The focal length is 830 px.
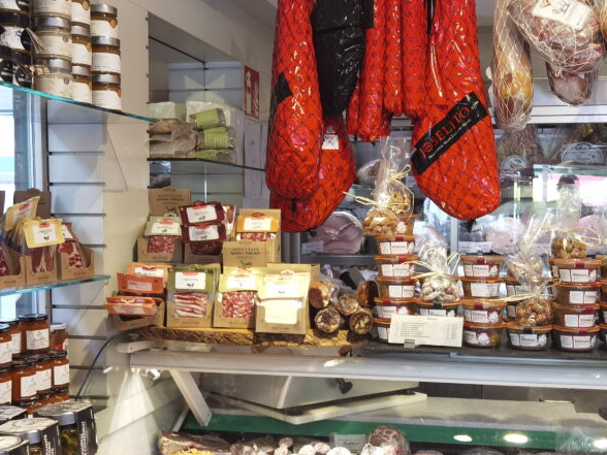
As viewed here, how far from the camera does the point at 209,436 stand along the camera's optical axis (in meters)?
2.91

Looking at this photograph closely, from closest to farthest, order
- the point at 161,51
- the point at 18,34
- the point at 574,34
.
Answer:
1. the point at 18,34
2. the point at 574,34
3. the point at 161,51

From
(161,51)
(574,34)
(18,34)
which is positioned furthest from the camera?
(161,51)

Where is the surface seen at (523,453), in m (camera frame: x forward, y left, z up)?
(2.58, -0.70, -0.72)

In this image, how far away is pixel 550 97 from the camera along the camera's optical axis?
432cm

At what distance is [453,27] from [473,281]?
3.61 feet

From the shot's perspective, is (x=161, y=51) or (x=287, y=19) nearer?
(x=287, y=19)

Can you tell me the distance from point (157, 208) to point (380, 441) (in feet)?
4.24

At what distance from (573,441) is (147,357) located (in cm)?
143

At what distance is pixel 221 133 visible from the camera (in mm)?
3679

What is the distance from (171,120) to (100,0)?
0.66 meters

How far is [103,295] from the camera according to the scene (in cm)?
298

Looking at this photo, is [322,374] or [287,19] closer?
[322,374]

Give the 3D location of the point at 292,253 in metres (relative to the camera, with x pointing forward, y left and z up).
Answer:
(4.46, 0.06, -0.14)

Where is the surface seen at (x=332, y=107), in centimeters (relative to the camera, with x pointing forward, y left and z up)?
(334, -12, 47)

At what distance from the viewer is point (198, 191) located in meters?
4.06

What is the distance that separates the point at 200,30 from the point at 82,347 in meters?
1.56

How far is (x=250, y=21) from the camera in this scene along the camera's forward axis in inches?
176

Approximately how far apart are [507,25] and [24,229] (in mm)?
1879

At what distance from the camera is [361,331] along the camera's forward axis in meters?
2.66

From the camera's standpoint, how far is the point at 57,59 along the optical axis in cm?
246

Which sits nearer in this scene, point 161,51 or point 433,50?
point 433,50

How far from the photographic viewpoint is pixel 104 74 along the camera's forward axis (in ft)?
8.77
